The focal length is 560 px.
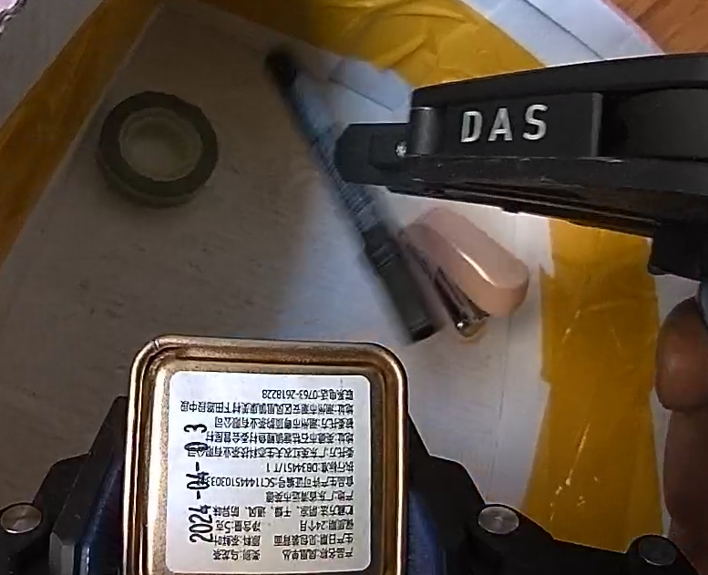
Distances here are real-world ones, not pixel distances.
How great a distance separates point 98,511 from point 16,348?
118 mm

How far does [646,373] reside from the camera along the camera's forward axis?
197mm

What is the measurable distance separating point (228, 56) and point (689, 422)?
0.234 meters

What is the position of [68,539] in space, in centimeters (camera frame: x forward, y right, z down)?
(6.8, -3.9, 3.7)

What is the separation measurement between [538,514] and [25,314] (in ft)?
0.702

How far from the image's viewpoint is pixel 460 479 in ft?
0.307

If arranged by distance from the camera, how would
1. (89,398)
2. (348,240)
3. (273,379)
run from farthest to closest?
(348,240) > (89,398) > (273,379)

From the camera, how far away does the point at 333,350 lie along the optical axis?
0.310ft

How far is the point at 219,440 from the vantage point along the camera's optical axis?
8.4 centimetres

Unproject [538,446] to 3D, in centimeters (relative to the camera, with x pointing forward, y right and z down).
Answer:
(23.3, 8.3, 6.9)

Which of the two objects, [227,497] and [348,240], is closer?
[227,497]

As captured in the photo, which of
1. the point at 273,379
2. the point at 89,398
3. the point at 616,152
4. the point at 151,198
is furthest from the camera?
the point at 151,198

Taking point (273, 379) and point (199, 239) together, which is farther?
point (199, 239)

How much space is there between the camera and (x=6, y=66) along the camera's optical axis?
0.273ft

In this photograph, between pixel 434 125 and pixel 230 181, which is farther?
pixel 230 181

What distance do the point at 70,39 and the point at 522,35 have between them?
0.605ft

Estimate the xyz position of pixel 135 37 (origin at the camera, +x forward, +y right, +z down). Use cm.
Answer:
(21.0, -9.0, -10.7)

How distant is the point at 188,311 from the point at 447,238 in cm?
11.0

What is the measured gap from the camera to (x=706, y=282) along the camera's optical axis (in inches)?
3.66

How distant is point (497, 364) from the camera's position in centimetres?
26.6

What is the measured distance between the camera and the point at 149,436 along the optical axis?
0.082 metres

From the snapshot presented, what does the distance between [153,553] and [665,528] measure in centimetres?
16.8

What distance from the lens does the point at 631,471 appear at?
18.4cm
